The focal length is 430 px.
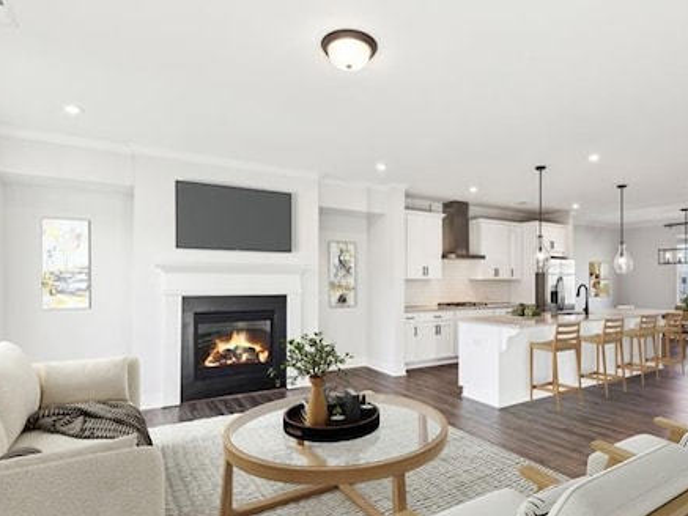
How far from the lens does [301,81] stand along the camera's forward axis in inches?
123

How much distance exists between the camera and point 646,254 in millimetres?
9374

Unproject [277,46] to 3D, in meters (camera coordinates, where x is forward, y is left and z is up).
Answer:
(2.68, 0.37, 1.24)

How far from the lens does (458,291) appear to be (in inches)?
303

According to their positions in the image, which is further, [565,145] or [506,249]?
[506,249]

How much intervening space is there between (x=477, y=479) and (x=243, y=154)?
3.97 metres

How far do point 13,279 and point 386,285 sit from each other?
4348 millimetres

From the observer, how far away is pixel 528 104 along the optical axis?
11.0ft

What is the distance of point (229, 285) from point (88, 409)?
2.42 metres

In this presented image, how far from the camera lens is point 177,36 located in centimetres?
264

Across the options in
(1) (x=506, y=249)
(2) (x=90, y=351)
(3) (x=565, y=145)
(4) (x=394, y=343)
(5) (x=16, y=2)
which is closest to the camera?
(5) (x=16, y=2)

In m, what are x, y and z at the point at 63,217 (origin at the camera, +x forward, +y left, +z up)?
(5.05, 2.99, 0.41)

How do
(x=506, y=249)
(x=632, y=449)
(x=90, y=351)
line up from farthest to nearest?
(x=506, y=249) > (x=90, y=351) > (x=632, y=449)

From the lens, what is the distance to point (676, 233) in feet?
29.0

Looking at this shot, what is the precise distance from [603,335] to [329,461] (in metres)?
4.08

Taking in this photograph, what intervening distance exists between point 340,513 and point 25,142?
4.42 meters

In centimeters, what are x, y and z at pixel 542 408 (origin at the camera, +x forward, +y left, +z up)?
(425, -210, -159)

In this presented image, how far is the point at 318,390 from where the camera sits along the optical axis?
2466 millimetres

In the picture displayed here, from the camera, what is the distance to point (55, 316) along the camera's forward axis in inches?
195

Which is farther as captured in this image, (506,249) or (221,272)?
(506,249)

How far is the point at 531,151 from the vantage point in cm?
453

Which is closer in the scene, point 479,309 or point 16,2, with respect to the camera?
point 16,2

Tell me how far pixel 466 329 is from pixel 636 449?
3.06 m
